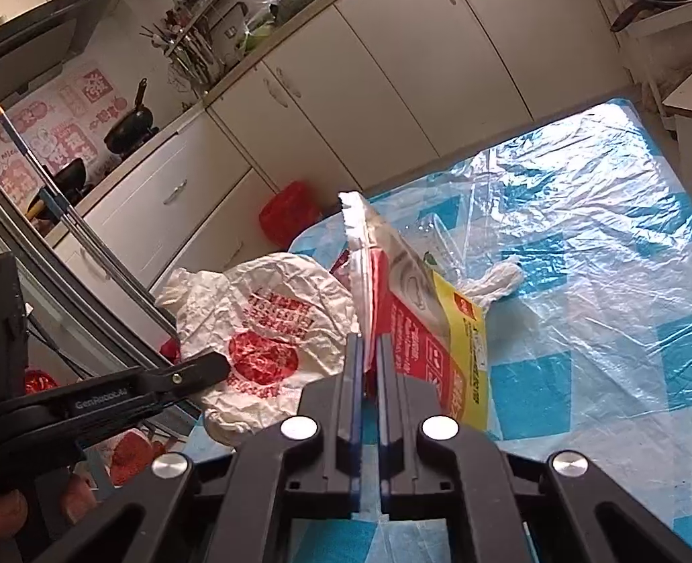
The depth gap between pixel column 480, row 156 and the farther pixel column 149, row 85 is 1453 mm.
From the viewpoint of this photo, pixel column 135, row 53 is 1864 mm away.
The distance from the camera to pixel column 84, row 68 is 1628 mm.
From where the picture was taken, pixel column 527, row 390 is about 227 mm away.
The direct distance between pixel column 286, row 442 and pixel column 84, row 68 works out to 2347 mm.
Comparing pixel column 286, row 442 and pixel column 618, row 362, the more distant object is pixel column 618, row 362.
